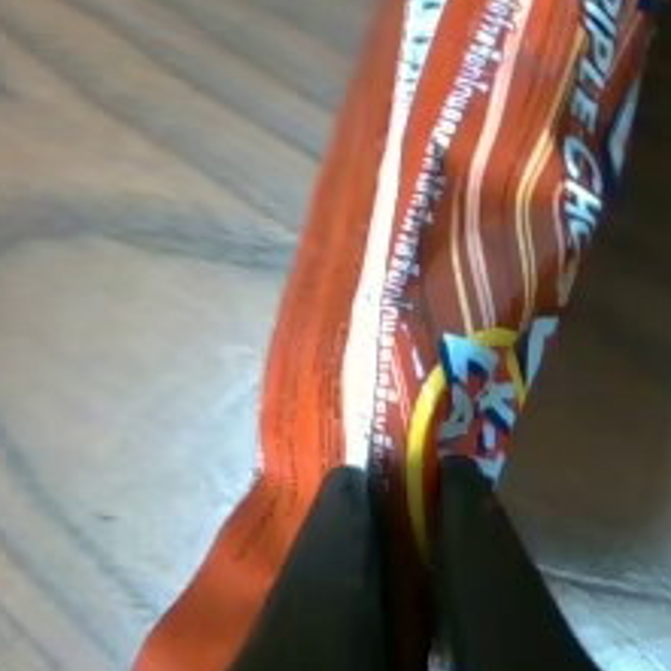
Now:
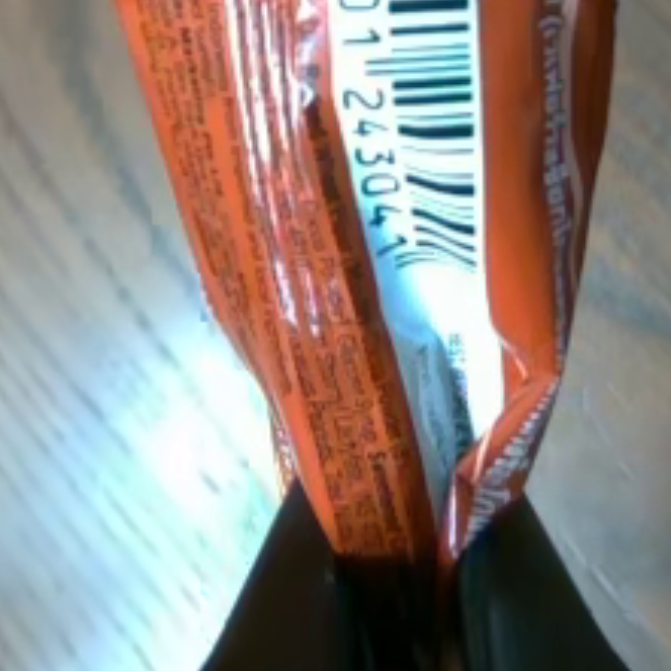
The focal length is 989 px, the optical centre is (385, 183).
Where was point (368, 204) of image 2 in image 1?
moved
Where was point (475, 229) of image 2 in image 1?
moved
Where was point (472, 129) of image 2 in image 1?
moved
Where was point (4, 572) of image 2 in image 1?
out of view
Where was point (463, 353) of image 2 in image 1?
moved
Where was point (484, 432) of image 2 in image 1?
moved
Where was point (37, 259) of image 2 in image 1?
out of view
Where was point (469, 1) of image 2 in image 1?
moved
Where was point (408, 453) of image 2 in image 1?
moved
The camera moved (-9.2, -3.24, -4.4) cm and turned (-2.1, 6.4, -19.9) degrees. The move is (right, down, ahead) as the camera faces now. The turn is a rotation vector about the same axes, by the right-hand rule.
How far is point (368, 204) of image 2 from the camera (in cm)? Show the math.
In image 1: it moved, so can't triangulate
Depth ≈ 7.0 cm
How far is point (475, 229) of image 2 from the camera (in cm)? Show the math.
In image 1: it moved, so can't triangulate
Depth ≈ 7.1 cm
